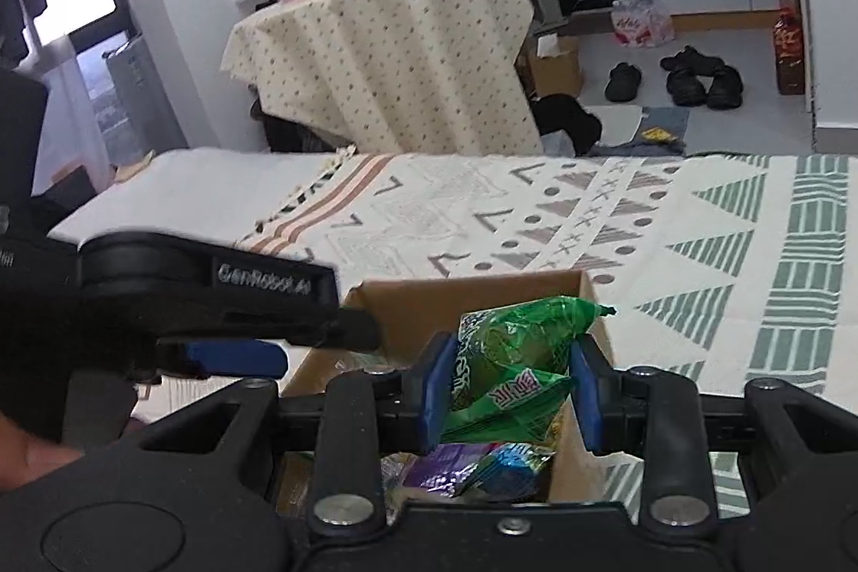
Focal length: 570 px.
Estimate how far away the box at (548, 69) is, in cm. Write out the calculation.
Physical size ≈ 18.9 cm
Endpoints: (531, 72), (580, 64)
Size in the image = √((580 - 531)² + (72 - 64)²) = 50 px
Depth = focal length · physical size / size in the image = 570 · 18.9 / 50 = 215.5 cm
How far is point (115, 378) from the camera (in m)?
0.15
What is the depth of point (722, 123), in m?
1.69
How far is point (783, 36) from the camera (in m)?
1.63
